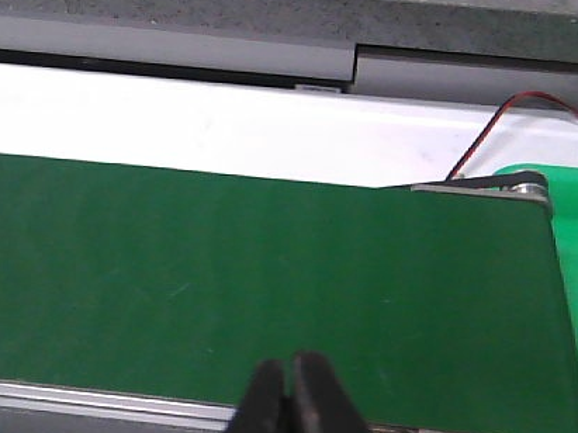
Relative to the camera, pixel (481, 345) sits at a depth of 330 mm.
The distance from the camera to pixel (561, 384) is 316 mm.
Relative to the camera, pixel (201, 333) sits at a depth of 330 mm.
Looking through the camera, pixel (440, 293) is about 351 mm away.
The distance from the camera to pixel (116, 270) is 355 mm.
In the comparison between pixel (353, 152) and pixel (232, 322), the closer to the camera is pixel (232, 322).
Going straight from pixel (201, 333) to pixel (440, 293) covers 122 mm.
